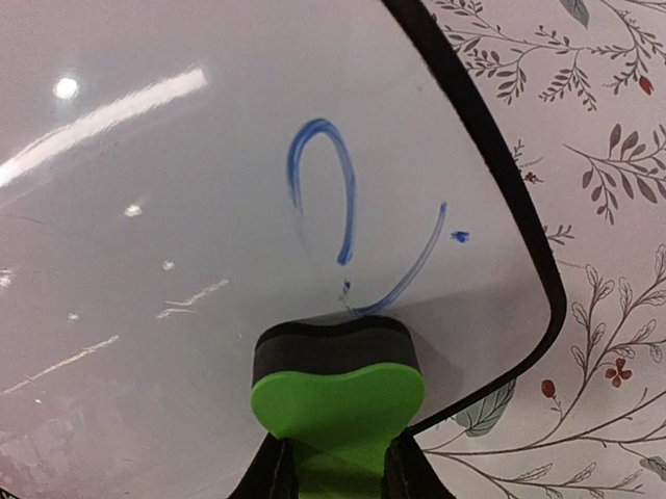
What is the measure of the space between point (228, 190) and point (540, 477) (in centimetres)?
16.3

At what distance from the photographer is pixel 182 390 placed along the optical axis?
0.091 metres

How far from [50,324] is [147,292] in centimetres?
3.8

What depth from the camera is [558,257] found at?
0.126m

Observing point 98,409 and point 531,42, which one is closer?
point 98,409

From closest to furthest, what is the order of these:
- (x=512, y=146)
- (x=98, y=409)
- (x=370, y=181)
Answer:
1. (x=370, y=181)
2. (x=98, y=409)
3. (x=512, y=146)

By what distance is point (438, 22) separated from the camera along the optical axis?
0.158 metres

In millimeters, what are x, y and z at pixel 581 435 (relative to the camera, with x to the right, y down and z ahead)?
(104, 79, 110)

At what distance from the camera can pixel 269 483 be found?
0.068m

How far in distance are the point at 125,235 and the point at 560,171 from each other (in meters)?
0.158

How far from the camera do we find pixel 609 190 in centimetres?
11.9

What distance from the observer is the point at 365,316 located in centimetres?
8.4

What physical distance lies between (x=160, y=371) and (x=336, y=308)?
0.054 metres

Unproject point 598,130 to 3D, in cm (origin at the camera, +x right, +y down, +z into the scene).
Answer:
(11.9, -5.3, 12.3)

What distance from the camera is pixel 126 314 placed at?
0.077m

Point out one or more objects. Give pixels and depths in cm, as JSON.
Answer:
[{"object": "board", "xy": [155, 209], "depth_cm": 7.1}, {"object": "green eraser", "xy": [338, 400], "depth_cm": 7.2}]

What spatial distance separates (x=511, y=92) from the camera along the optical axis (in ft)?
0.460

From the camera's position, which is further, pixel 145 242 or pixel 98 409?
pixel 98 409
